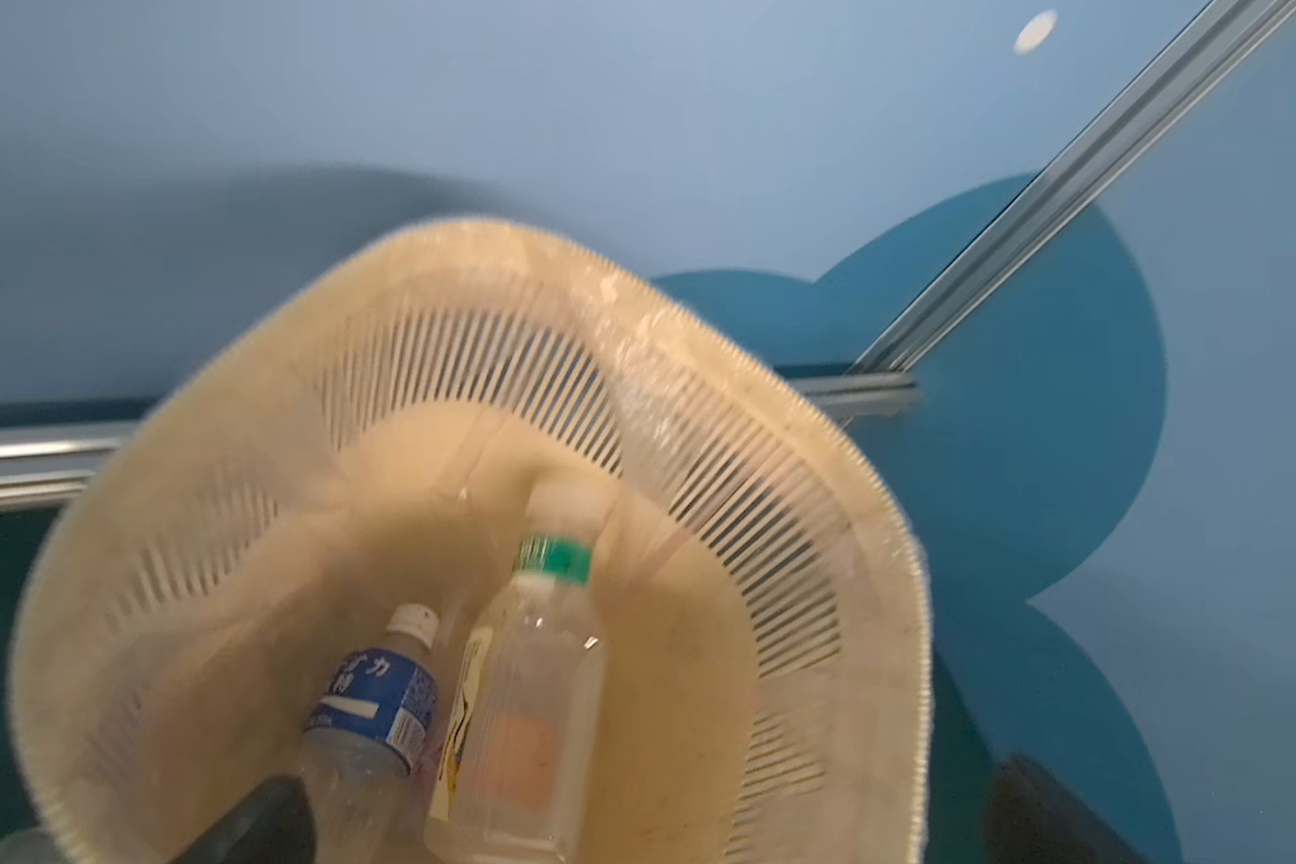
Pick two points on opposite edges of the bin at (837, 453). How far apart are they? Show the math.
True span ≈ 26.3 cm
Edges: (50, 533), (929, 637)
Span in pixels = √((929 − 50)² + (637 − 533)²) = 885 px
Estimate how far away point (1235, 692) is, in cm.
50.8
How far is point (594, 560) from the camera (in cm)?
36.2
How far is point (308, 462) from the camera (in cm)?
25.7
